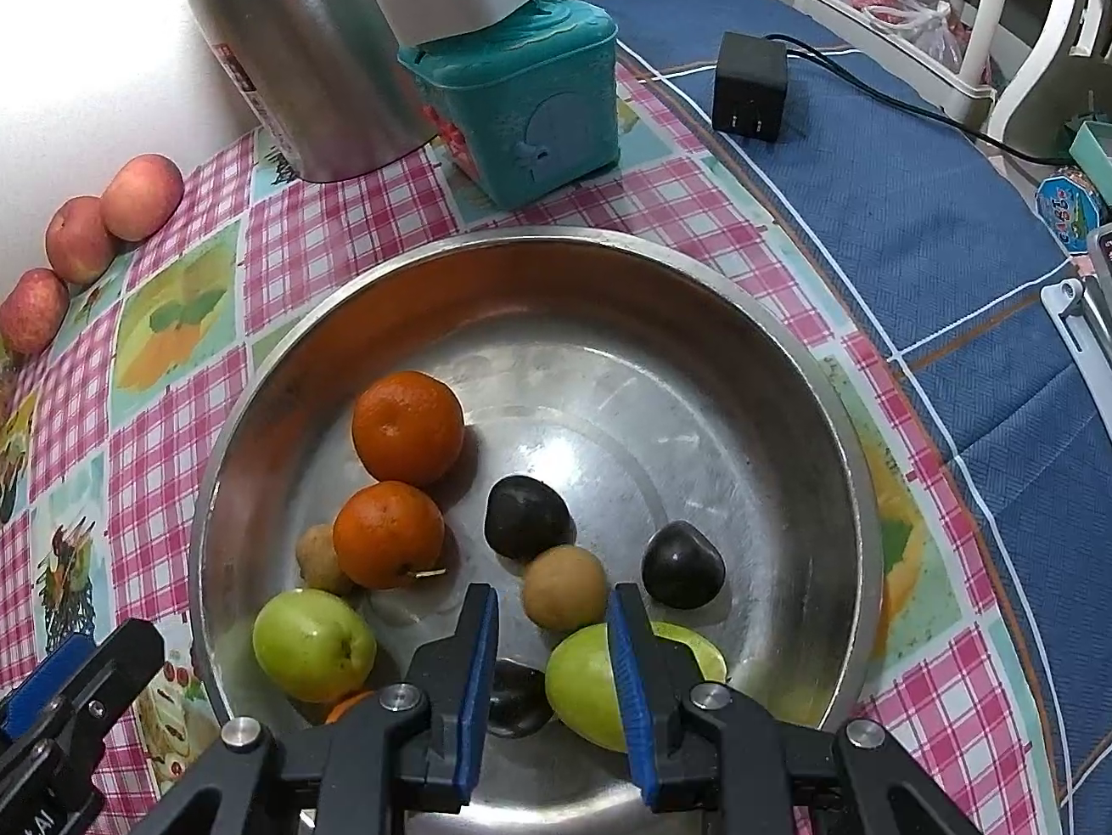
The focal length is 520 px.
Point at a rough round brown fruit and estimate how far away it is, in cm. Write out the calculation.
Pixel: (566, 581)
Edges: (564, 545), (564, 631)
Apparent span = 631 - 545 = 86 px
Actual span: about 2.6 cm
Depth = focal length * actual span / apparent span = 520 * 2.6 / 86 = 15.7 cm
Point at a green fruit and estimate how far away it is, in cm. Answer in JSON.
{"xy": [311, 643], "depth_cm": 13.9}
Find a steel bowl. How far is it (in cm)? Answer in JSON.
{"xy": [603, 367], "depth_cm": 19.1}
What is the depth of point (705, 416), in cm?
17.8
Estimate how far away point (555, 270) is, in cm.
18.4
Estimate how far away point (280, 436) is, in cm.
18.9
